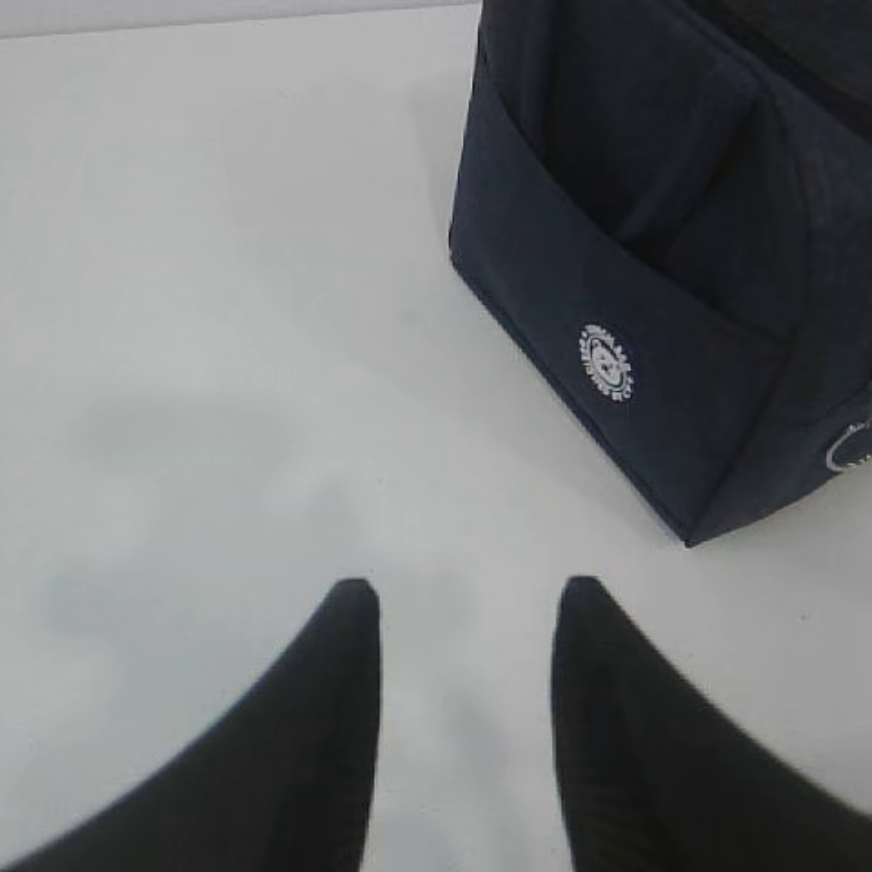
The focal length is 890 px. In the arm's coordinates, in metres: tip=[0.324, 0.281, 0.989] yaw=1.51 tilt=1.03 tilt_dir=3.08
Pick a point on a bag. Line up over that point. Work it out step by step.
Bag: at (722, 237)
Spot straight below the gripper: below the picture
Gap right in the picture ≈ 0.085 m
Gap up in the picture ≈ 0.181 m
Picture right, in the arm's axes = (cos(yaw), sin(yaw)) = (cos(1.51), sin(1.51)) = (0.061, 0.998)
Picture up, in the arm's axes = (-sin(yaw), cos(yaw)) = (-0.998, 0.061)
Move = gap right * picture right + gap up * picture up = 0.085 * (0.061, 0.998) + 0.181 * (-0.998, 0.061) = (-0.175, 0.096) m
New position = tip + move = (0.324, 0.281) + (-0.175, 0.096) = (0.149, 0.377) m
Length of the move = sqrt((-0.175)^2 + 0.096^2) = 0.200 m
Lined up before moving (within 0.02 m)? 0.200 >= 0.02, so no
